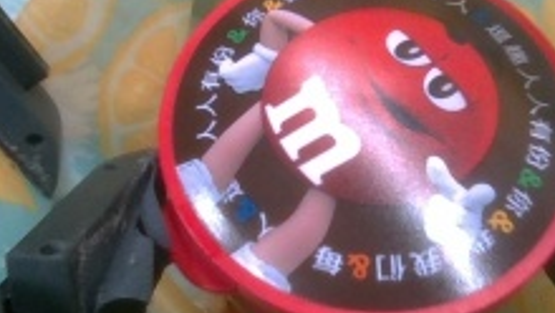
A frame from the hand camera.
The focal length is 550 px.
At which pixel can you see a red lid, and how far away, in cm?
364,129, 8 centimeters
